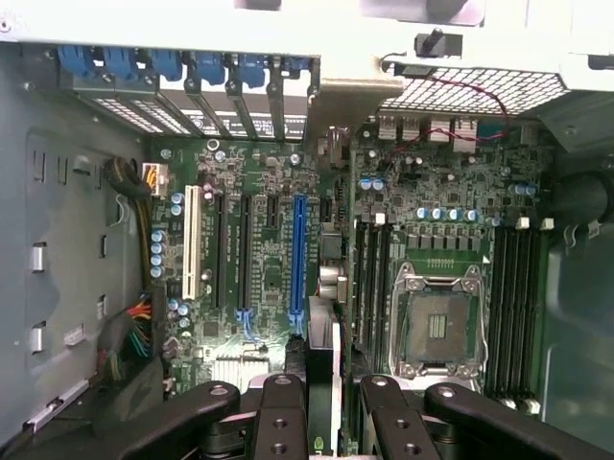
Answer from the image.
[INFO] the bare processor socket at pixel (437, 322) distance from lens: 30.7 cm
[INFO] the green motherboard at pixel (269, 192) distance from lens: 29.7 cm
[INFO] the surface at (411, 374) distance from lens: 30.4 cm
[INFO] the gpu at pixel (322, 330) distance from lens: 13.7 cm
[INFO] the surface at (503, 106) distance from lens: 23.4 cm
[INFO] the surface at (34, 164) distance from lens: 17.0 cm
